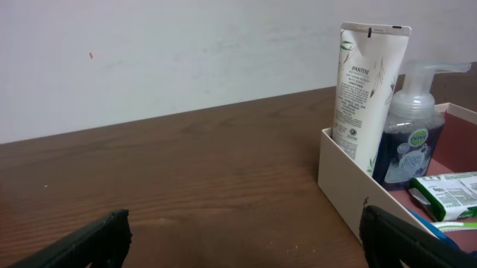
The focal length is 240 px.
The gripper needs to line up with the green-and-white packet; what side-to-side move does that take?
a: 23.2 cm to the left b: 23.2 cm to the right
b
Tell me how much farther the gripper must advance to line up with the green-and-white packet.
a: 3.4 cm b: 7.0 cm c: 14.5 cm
c
